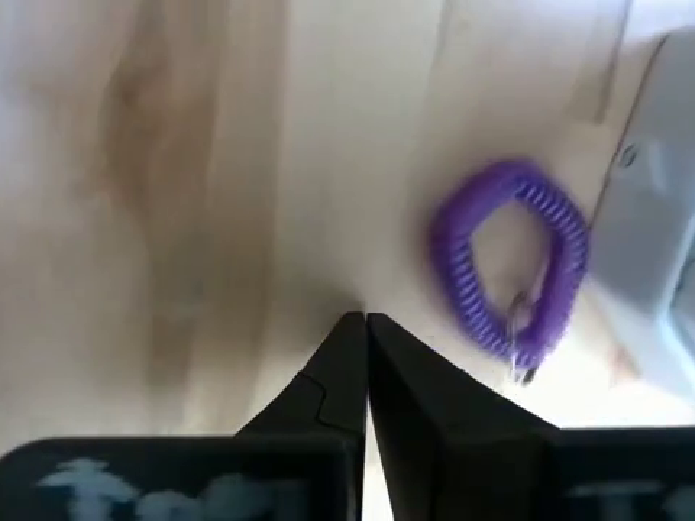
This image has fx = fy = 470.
1. Compute the depth of the surface at (245, 29) in camera coordinates. A rough figure will do. Tell me briefly.
The camera is 8 cm from the surface at (245, 29).
2. Which of the surface at (684, 133) or the surface at (461, 418) is the shorter distance from the camera? Tell me briefly.
Should be the surface at (461, 418).
3. From the camera's point of view, is the surface at (459, 468) or the surface at (91, 329) farther away? Tell me briefly.
The surface at (91, 329) sits farther back.
4. So how far away from us is the surface at (268, 265) in this picture? A rough figure will do. Tell me briefly.
About 10 cm from the camera.
5. please estimate depth for the surface at (377, 398)
A rough figure will do. Tell me briefly.
9 cm.
6. Give me the direct distance from the surface at (268, 265) to the surface at (91, 329). A rough figure will do. Tell me briefly.
approx 4 cm
7. How distant is the surface at (245, 29) from the surface at (377, 398)? A rough figure will do. Tell me briefly.
About 7 cm, straight-line.
